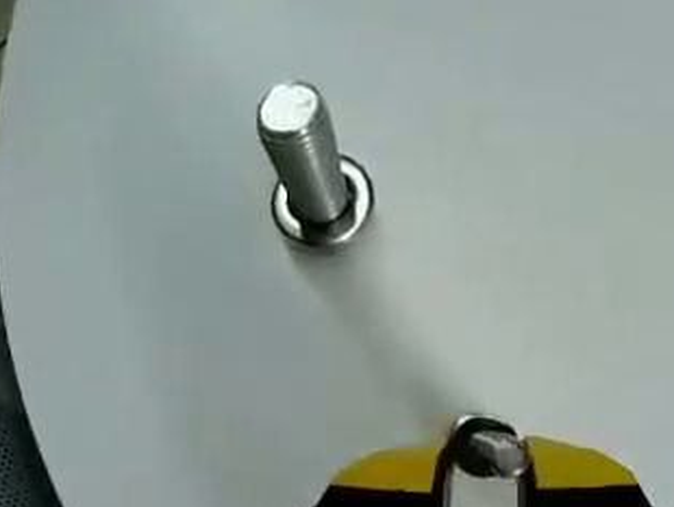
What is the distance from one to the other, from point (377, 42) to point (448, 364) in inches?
5.94

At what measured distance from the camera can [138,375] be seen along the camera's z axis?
0.164 m

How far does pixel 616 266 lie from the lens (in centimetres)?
15.0

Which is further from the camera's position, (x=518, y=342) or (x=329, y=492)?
(x=518, y=342)

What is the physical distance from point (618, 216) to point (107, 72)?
0.273 m

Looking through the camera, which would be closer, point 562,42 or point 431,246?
point 431,246

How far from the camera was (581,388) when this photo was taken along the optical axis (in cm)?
13.7

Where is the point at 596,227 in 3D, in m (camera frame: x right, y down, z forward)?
(0.099, -0.010, 0.156)

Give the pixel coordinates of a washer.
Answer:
[490, 449]

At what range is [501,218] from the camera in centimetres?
16.4

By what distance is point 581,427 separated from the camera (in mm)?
133

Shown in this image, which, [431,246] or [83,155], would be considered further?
[83,155]

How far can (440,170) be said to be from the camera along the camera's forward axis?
17.4 centimetres

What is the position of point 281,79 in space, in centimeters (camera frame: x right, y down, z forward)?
(-2.9, -7.9, 20.4)

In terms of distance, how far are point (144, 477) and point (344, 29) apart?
217 millimetres

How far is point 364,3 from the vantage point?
0.217m

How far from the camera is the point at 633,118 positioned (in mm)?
171

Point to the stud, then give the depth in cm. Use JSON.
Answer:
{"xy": [305, 164], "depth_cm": 12.5}

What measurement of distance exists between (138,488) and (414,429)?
10.9cm
